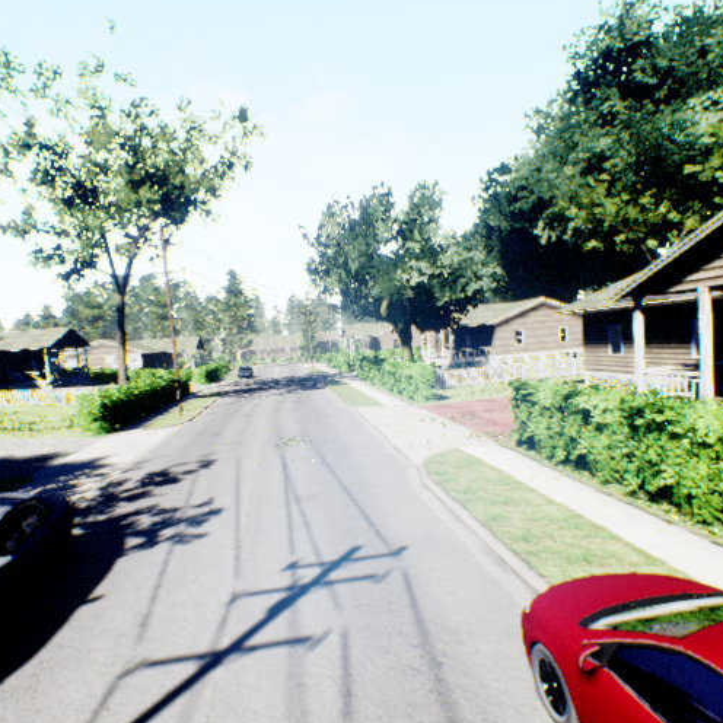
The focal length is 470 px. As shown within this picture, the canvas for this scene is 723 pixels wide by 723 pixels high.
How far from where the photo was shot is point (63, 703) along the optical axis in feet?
16.3

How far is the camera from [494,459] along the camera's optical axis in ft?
43.4

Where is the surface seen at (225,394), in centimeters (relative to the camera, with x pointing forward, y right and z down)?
(4102, -1214, 297)

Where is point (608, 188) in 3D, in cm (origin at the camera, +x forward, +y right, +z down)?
(5650, 2894, -2017)

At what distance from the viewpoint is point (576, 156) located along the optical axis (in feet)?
181

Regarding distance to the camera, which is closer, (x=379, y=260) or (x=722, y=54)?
(x=379, y=260)

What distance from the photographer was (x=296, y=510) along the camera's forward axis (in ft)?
34.4

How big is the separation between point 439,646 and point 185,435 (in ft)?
59.9

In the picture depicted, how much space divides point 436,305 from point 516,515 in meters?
25.4

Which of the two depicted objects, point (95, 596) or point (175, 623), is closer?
point (175, 623)

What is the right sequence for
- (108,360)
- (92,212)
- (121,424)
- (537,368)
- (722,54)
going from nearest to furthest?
(121,424) < (92,212) < (537,368) < (722,54) < (108,360)

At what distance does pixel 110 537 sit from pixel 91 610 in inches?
123

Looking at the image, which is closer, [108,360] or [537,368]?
[537,368]

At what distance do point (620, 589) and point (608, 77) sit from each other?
65.9 m

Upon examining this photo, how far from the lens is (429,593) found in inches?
265

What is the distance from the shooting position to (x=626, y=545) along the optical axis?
25.0ft

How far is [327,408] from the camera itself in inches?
1056

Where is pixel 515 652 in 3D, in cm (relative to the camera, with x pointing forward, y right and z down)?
(539, 179, 340)

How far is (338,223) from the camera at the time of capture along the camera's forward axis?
109 feet

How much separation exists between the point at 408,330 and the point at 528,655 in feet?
97.8

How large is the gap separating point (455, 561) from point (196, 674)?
167 inches

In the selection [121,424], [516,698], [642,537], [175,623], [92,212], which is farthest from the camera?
[92,212]

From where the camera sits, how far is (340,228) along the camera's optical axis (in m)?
31.0
